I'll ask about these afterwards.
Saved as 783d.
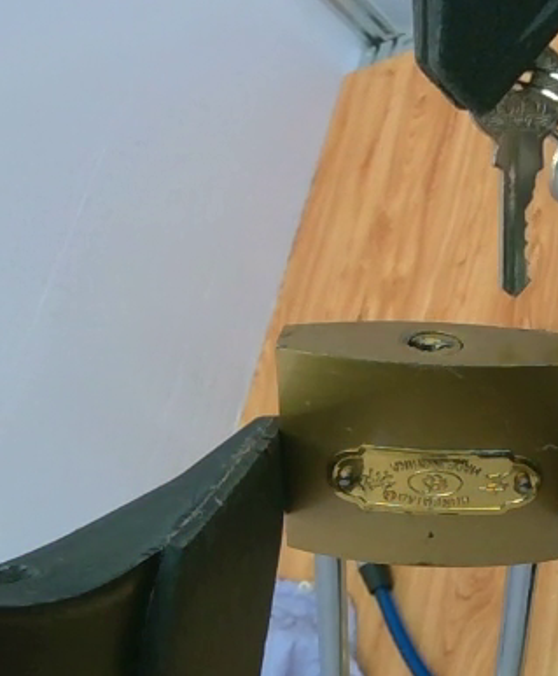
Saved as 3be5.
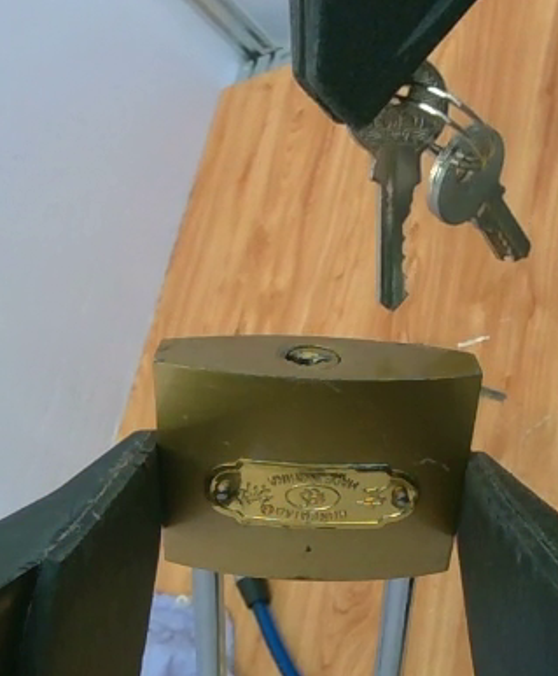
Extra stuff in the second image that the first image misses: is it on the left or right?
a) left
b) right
b)
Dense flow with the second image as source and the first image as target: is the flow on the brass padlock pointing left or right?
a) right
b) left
a)
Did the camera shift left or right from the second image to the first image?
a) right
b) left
b)
